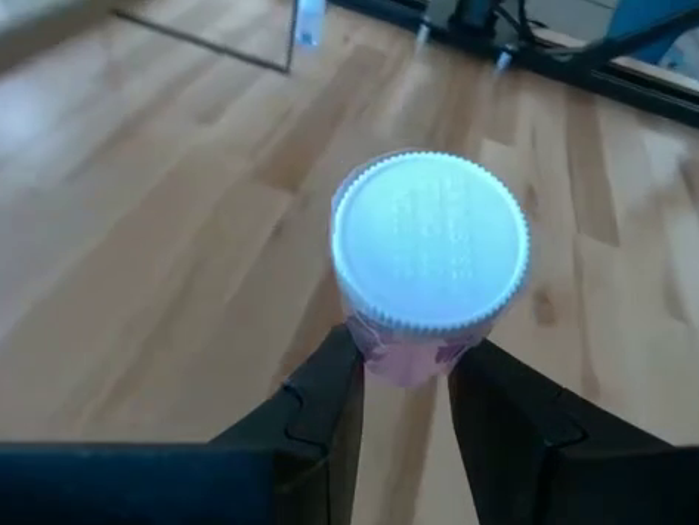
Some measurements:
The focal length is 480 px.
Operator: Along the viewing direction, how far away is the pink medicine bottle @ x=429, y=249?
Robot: About 6.6cm
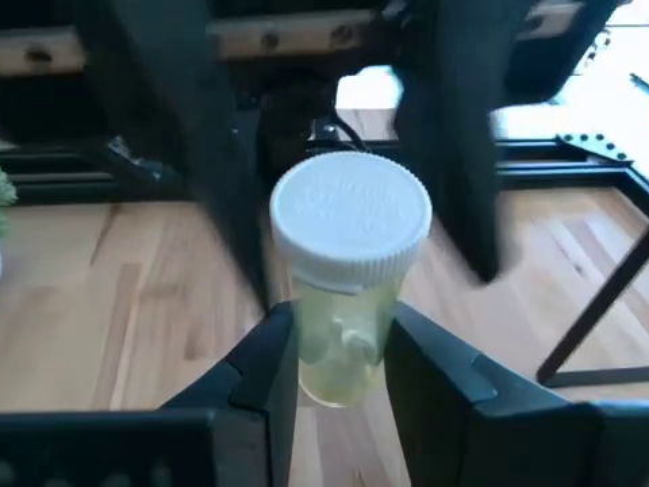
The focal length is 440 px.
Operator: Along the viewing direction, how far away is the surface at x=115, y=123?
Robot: About 11.8cm
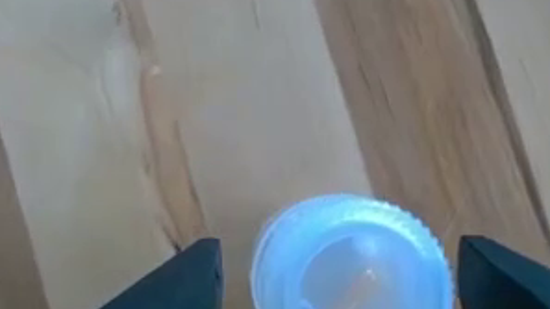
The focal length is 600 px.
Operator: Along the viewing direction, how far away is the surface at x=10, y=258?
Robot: About 15.5cm
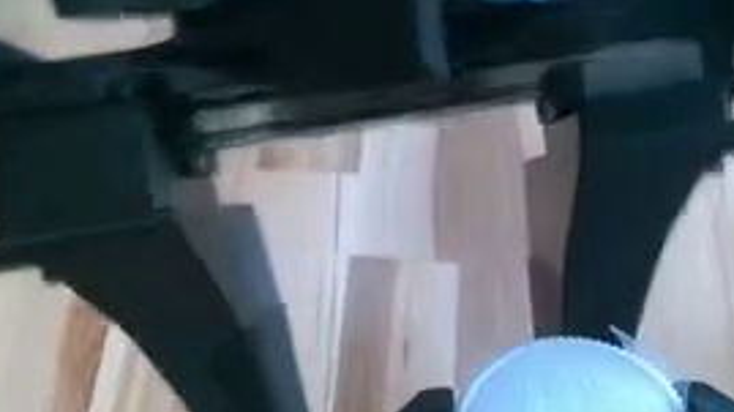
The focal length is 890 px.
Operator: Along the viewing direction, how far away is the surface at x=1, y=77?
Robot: About 13.0cm
